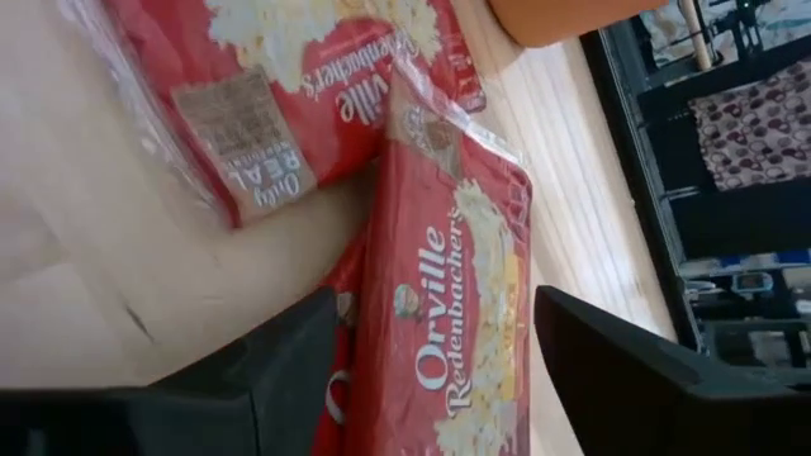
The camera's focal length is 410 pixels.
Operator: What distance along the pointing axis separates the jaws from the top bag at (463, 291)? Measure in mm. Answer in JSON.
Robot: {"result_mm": 37}
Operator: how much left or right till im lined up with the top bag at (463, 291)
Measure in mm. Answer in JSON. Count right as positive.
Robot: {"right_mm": 12}
